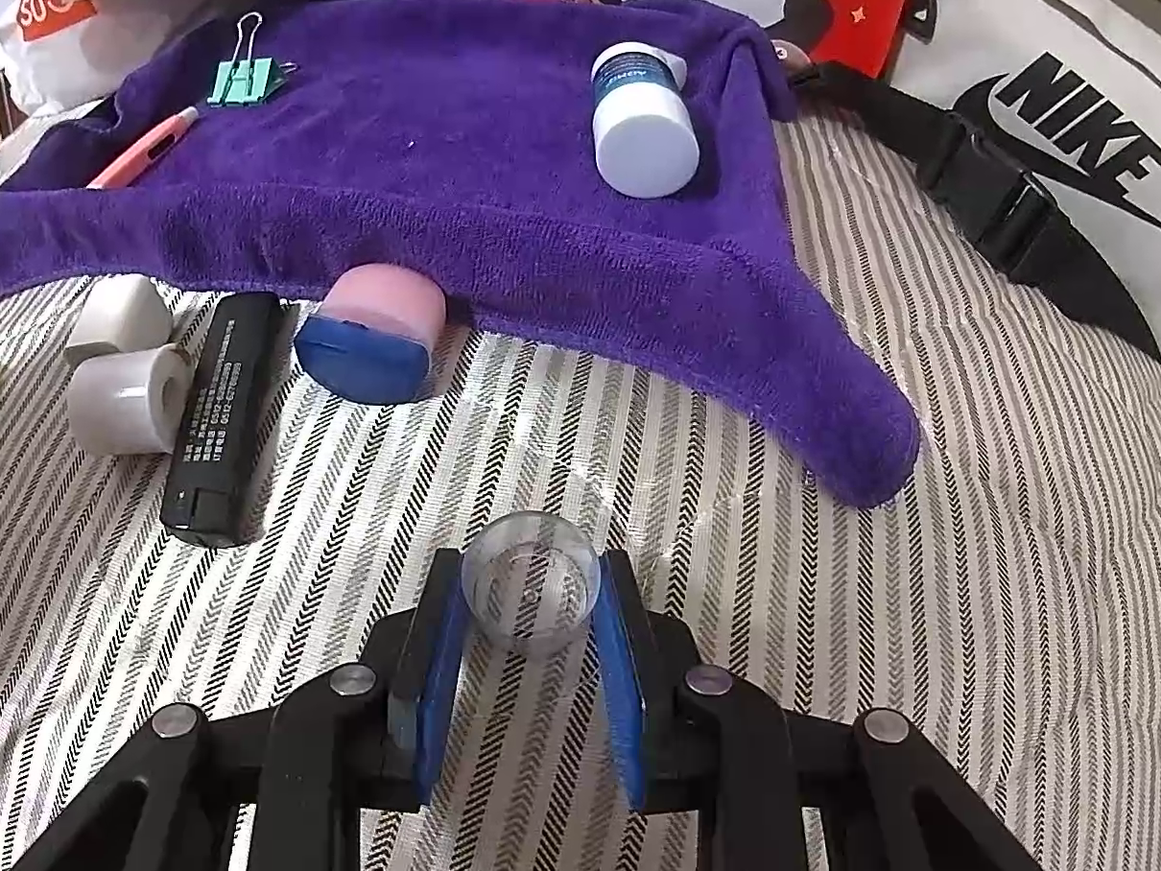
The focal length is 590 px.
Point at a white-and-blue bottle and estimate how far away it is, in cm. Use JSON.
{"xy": [638, 113], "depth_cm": 17.3}
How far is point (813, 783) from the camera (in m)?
0.06
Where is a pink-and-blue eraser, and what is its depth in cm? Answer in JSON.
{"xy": [373, 333], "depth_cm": 14.4}
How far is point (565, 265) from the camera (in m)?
0.14
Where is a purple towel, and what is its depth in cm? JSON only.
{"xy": [421, 169], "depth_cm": 21.1}
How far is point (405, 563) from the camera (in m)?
0.13
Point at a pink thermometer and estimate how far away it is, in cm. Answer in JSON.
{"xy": [144, 149], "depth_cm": 22.3}
